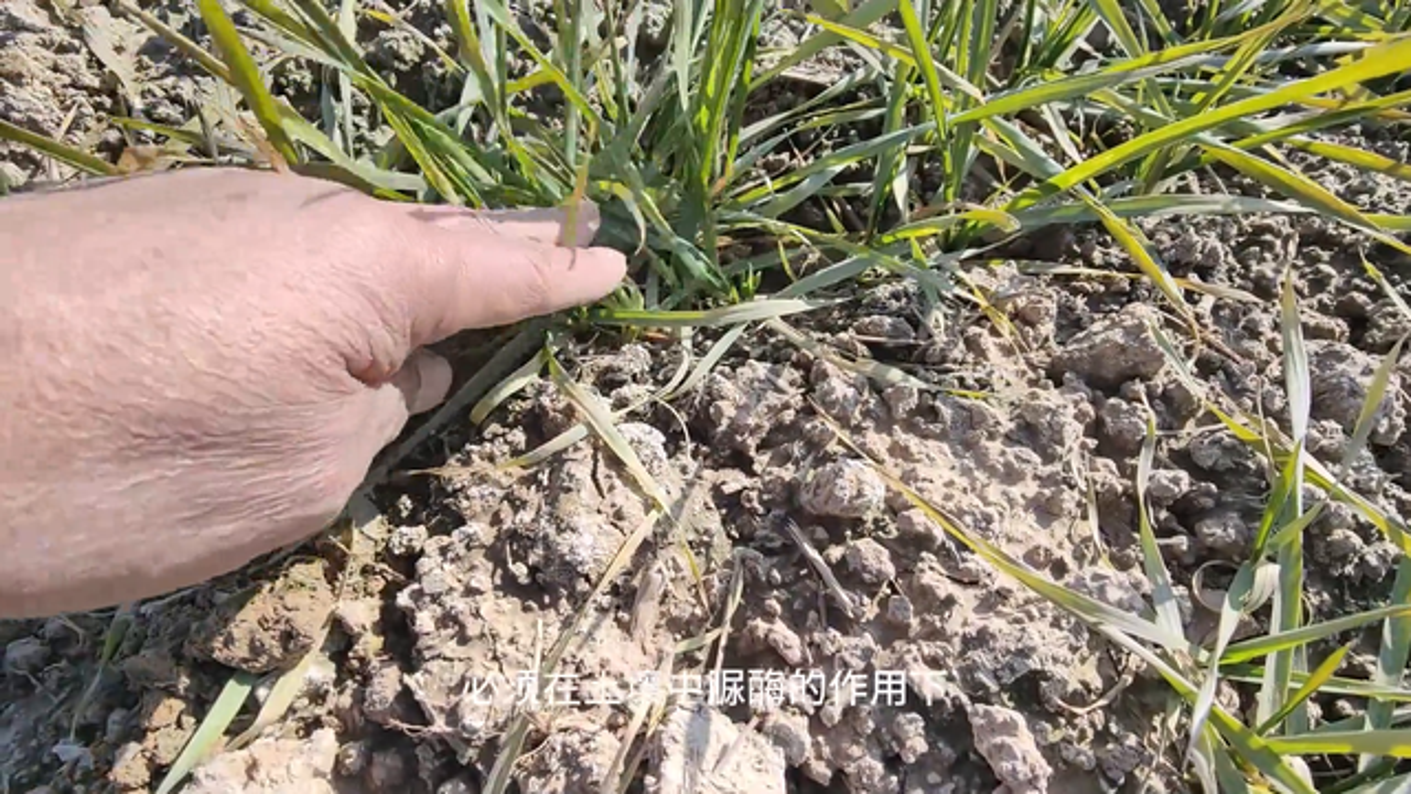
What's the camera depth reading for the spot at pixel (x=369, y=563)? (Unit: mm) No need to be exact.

The spot at pixel (x=369, y=563) appears at a camera distance of 359 millimeters.

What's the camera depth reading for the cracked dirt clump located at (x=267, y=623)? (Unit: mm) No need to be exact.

The cracked dirt clump located at (x=267, y=623) appears at a camera distance of 344 millimeters.

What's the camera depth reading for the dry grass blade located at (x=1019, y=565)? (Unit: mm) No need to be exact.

The dry grass blade located at (x=1019, y=565) appears at a camera distance of 326 millimeters.

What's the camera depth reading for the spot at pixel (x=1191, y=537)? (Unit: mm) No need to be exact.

The spot at pixel (x=1191, y=537) appears at a camera distance of 359 millimeters.

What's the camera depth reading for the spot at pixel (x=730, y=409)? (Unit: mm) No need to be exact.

The spot at pixel (x=730, y=409) appears at a camera distance of 366 millimeters.

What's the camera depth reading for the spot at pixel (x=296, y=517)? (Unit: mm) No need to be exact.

The spot at pixel (x=296, y=517) appears at a camera distance of 334 millimeters.

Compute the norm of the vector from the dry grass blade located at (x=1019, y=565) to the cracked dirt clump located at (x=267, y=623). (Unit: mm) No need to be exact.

The cracked dirt clump located at (x=267, y=623) lies at a distance from the dry grass blade located at (x=1019, y=565) of about 192 millimeters.

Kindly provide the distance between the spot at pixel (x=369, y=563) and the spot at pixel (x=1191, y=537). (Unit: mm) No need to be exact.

A straight line from the spot at pixel (x=369, y=563) to the spot at pixel (x=1191, y=537) would be 223 millimeters long.

